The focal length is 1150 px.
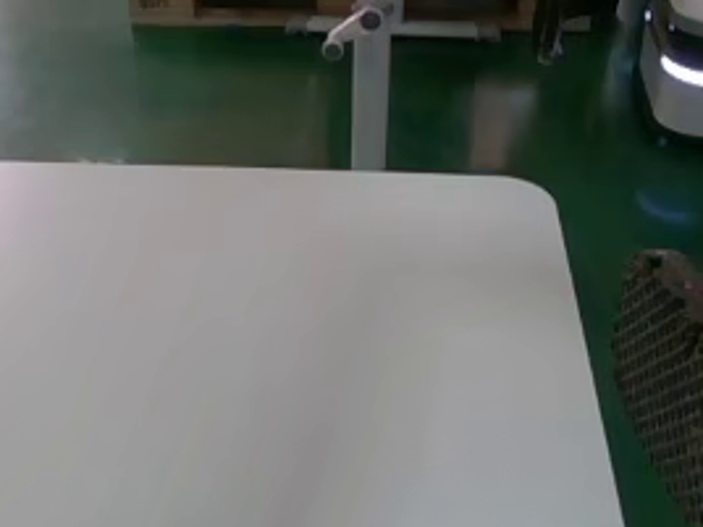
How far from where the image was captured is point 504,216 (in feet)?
3.221

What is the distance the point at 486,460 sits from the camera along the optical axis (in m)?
0.753

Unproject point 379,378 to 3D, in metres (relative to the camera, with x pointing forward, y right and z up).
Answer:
(0.798, 0.016, -0.079)

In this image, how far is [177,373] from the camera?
2.518ft

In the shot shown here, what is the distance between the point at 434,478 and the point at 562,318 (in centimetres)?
20.7

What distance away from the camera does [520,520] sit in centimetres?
71.8

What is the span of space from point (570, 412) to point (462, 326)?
101mm

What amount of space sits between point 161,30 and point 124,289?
1.866 meters

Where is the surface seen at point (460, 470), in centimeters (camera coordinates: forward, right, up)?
(74.3, 6.5, -13.0)

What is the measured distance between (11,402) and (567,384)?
1.247 feet

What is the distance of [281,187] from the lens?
0.970 meters

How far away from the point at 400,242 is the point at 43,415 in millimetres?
337

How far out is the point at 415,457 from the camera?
744 millimetres

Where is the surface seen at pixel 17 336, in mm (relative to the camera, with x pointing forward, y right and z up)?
(770, -232, -51)

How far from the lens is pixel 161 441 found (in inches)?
28.20

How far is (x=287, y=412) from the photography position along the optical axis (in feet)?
2.478

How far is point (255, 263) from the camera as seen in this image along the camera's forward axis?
0.880 meters
